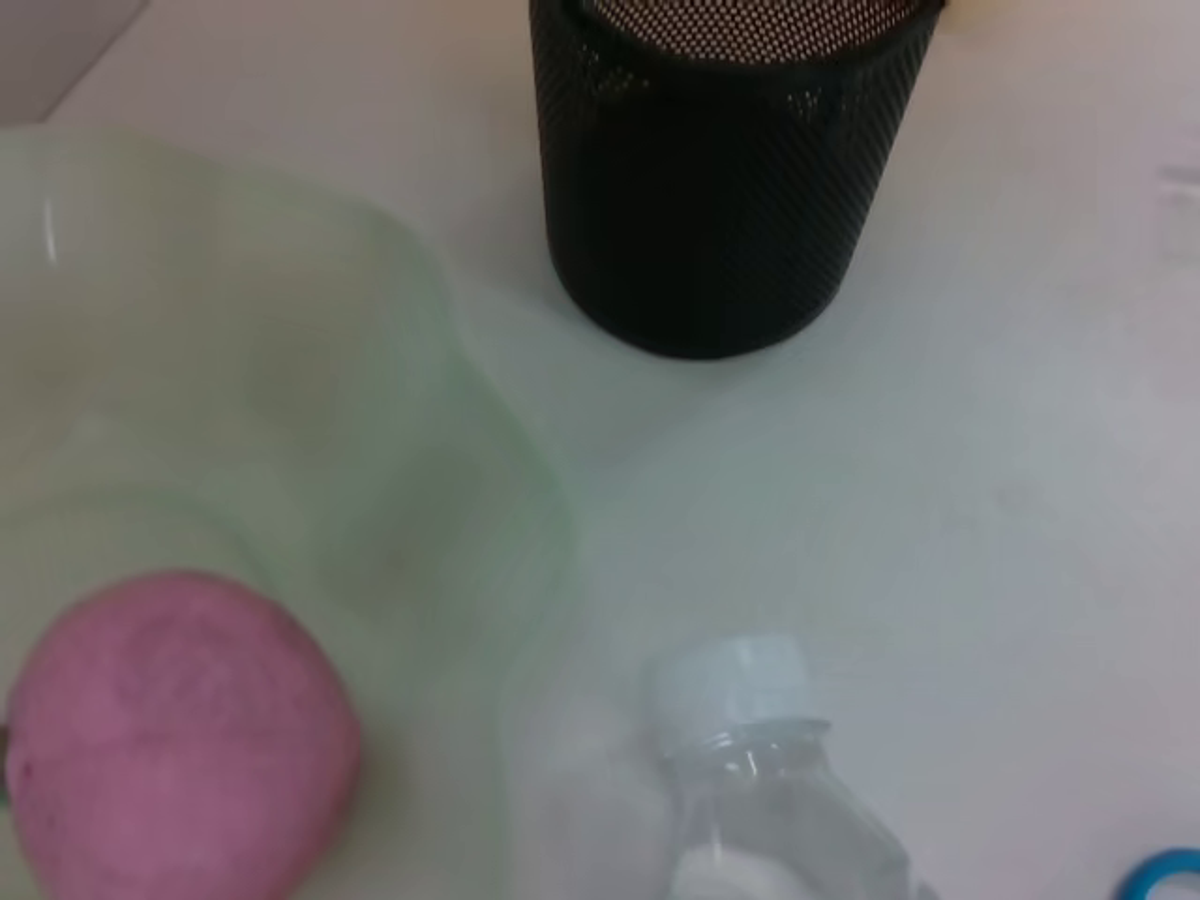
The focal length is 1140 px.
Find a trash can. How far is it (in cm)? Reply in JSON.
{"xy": [719, 132], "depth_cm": 20.6}
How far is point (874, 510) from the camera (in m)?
0.268
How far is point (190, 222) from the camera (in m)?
0.248
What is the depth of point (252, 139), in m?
0.312
